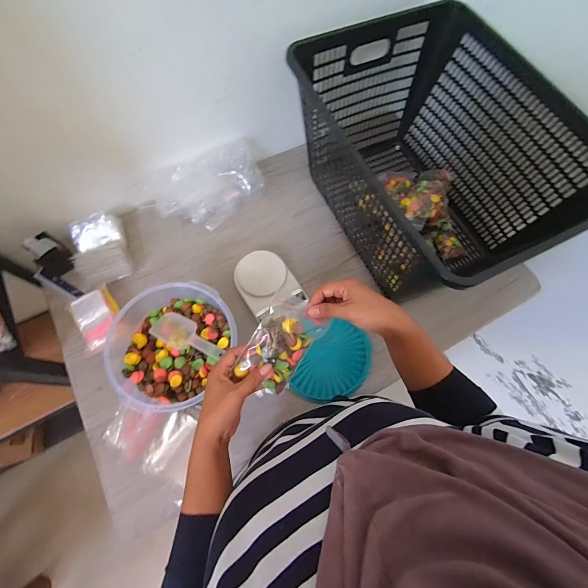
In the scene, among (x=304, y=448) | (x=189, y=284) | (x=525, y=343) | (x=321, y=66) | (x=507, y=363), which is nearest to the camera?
(x=304, y=448)

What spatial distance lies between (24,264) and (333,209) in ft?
2.422

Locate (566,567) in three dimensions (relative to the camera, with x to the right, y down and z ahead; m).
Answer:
(0.142, 0.143, 0.157)

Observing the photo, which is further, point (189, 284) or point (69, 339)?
point (69, 339)

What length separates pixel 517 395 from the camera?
1.047 metres

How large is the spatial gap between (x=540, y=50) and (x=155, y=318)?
0.915m

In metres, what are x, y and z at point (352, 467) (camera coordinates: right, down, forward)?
(0.047, 0.139, 0.241)

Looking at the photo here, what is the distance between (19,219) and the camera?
64.3 cm

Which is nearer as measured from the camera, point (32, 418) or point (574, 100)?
point (574, 100)

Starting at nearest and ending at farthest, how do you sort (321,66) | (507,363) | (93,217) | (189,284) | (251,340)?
(251,340) → (189,284) → (321,66) → (93,217) → (507,363)

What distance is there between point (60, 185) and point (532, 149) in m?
1.003

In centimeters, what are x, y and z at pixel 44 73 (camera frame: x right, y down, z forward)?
(-48.3, -42.6, 58.3)

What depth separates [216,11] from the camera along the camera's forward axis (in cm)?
70.5

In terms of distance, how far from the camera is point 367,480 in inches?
9.14

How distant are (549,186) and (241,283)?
26.55 inches

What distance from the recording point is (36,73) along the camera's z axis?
57.6 centimetres

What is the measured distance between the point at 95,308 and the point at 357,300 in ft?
1.857

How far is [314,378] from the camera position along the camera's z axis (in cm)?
65.6

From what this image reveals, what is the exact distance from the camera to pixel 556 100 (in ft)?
1.820

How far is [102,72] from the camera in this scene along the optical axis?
63.2 cm

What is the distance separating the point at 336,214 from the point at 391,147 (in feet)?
0.998

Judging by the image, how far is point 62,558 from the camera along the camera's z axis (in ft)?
3.960

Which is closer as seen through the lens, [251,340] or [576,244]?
[251,340]
